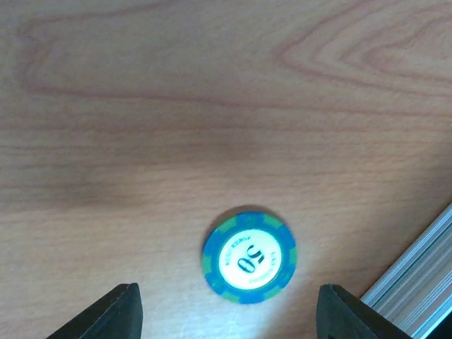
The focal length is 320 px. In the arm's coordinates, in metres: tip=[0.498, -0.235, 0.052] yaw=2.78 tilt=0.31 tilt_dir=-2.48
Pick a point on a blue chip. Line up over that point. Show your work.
Blue chip: pixel (249, 255)
Spot straight below the gripper: (216, 259)
Offset right in the picture ≈ 0.014 m
Offset up in the picture ≈ 0.001 m
Picture right, in the arm's axes = (cos(yaw), sin(yaw)) = (cos(2.78), sin(2.78)) = (-0.935, 0.354)
Picture up, in the arm's axes = (-sin(yaw), cos(yaw)) = (-0.354, -0.935)
Move = offset right × picture right + offset up × picture up = 0.014 × (-0.935, 0.354) + 0.001 × (-0.354, -0.935) = (-0.013, 0.004) m
New position = tip + move = (0.498, -0.235) + (-0.013, 0.004) = (0.485, -0.231) m
Length of the move = √((-0.013)² + 0.004²) = 0.014 m
Already lined up (within 0.02 m)? 0.014 < 0.02, so yes
